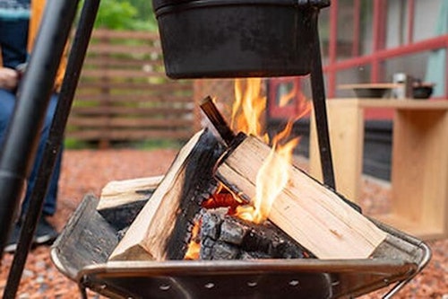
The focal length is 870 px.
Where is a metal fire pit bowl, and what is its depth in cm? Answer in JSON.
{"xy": [223, 276], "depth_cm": 94.5}
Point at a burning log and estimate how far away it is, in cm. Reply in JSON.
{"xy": [302, 206], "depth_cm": 110.5}
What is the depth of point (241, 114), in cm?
128.4
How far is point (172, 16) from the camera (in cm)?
106.5
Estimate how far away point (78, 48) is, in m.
1.122
